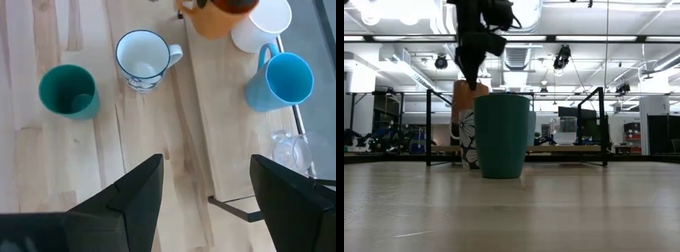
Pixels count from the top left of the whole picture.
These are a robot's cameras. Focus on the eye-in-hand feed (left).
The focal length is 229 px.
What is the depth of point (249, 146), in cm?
43.5
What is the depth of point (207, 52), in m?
0.45
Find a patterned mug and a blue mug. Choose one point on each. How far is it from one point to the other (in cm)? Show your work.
Patterned mug: pixel (142, 59), depth ≈ 39.8 cm
Blue mug: pixel (281, 80), depth ≈ 41.9 cm
Difference across the image ≈ 25.4 cm
Depth difference = 41.9 - 39.8 = 2.1 cm
Straight-line distance = √(difference across the image² + depth difference²) = √(25.4² + 2.1²) = 25.5 cm
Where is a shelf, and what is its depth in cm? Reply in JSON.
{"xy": [224, 133], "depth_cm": 43.1}
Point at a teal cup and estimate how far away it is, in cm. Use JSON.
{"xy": [69, 90], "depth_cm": 39.8}
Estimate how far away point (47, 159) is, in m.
0.40
